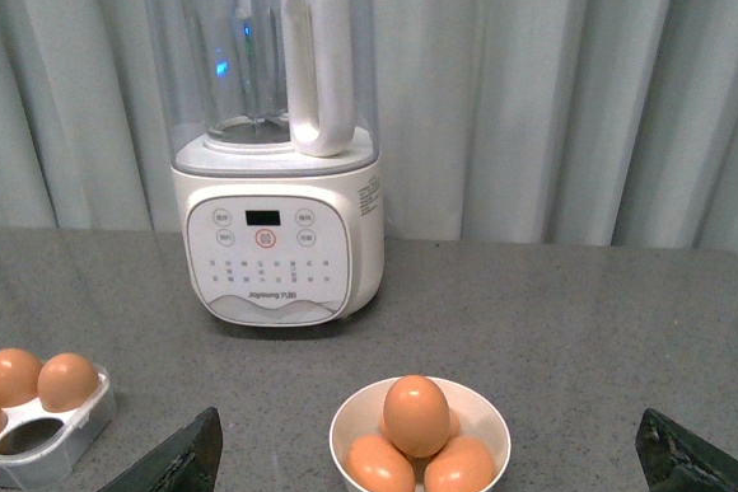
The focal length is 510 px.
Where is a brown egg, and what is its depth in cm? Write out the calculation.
Pixel: (12, 370)
Edges: (4, 407), (15, 348)
Size in pixels = sqrt((15 - 4)^2 + (407 - 348)^2) = 60 px
Physical size ≈ 4.5 cm
Distance from the camera = focal length * physical size / size in pixels = 510 * 4.5 / 60 = 38.2 cm
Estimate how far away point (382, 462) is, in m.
0.323
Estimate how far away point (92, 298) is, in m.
0.598
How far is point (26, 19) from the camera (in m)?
0.627
